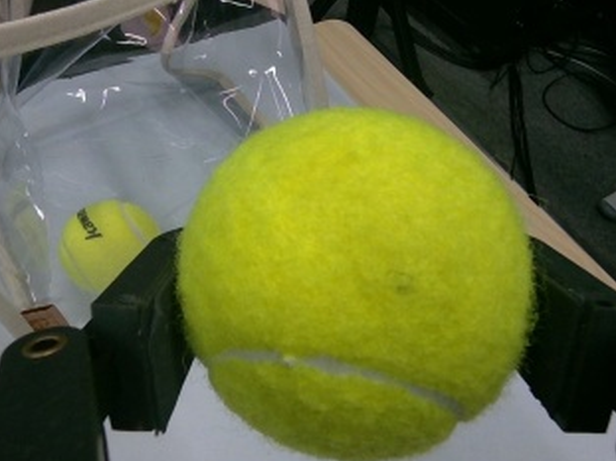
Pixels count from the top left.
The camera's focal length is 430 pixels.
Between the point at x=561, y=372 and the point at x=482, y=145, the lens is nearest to the point at x=561, y=372.
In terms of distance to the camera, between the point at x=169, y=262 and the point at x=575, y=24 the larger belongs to the point at x=575, y=24.
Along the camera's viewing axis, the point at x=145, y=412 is 72 mm out.
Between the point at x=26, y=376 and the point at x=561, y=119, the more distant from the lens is the point at x=561, y=119.
